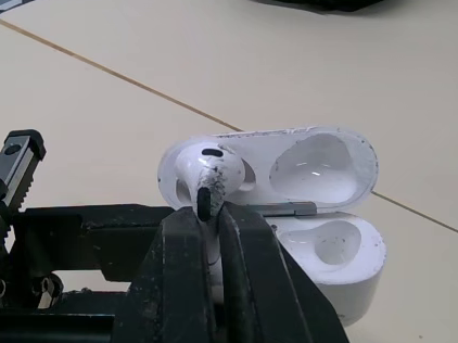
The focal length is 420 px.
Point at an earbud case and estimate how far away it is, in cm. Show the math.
Pixel: (307, 174)
Endpoints: (215, 136), (385, 251)
Size in pixels = √((385 − 215)² + (251 − 136)²) = 205 px
Actual size ≈ 4.8 cm
Depth = focal length × actual size ÷ size in pixels = 420 × 4.8 ÷ 205 = 9.8 cm
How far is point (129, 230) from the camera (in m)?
0.12
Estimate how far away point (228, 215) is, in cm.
8.6
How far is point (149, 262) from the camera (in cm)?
7.5
